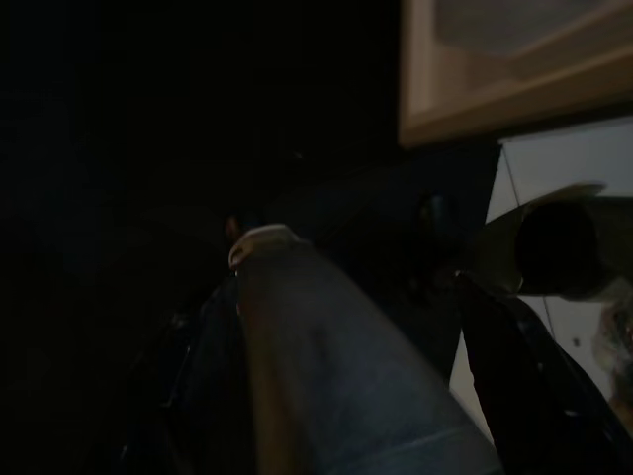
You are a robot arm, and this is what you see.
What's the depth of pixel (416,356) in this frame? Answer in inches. I'd estimate 5.5 in.
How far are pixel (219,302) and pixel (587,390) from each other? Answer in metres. Close to 0.075 m.
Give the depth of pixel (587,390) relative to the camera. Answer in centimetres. 6.8 cm or so.
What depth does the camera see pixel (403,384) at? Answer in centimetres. Estimated at 12.0 cm.
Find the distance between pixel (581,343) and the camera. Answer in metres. I'd estimate 0.814 m.
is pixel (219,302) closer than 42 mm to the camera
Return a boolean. False
